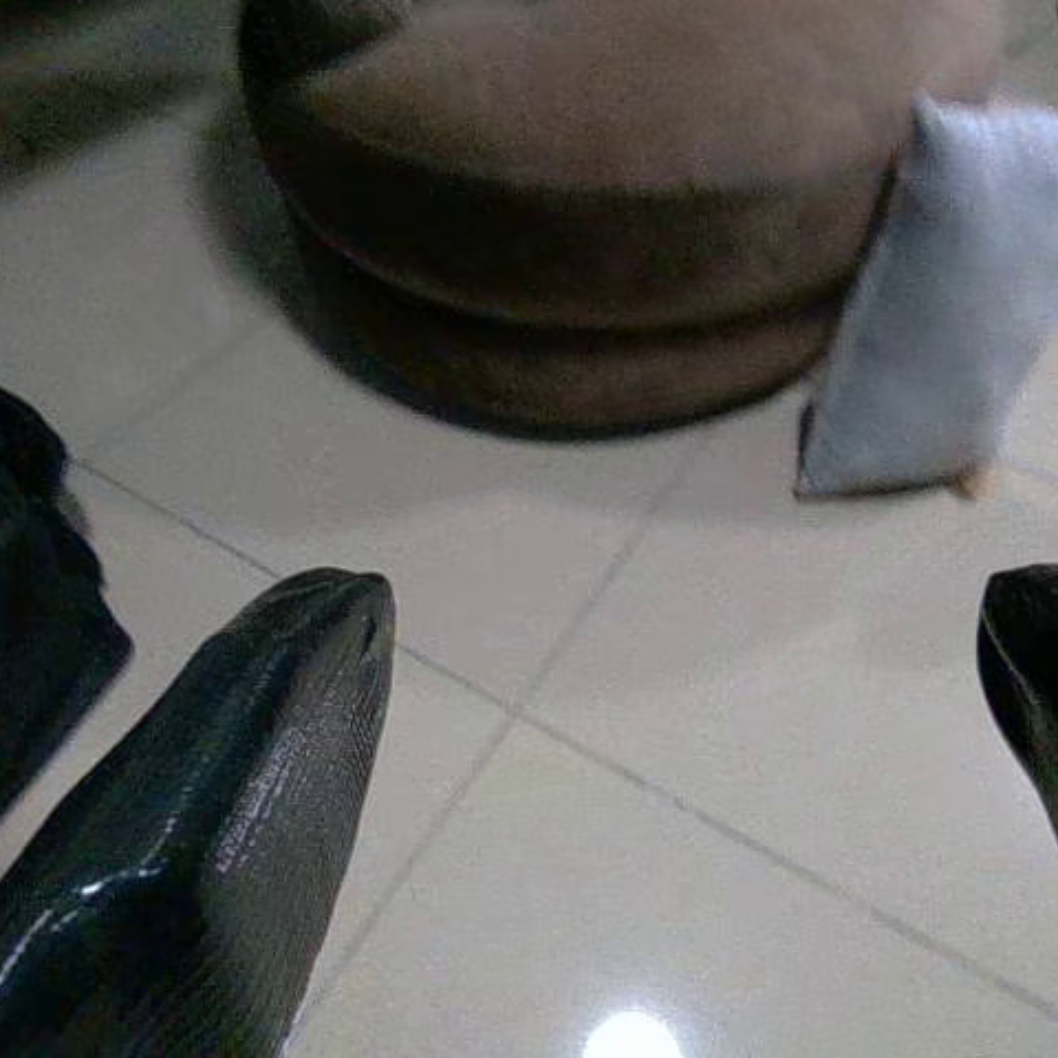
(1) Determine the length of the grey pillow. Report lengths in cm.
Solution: 39.2 cm
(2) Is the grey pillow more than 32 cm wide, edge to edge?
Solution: No
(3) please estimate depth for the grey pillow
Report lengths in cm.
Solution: 83.7 cm
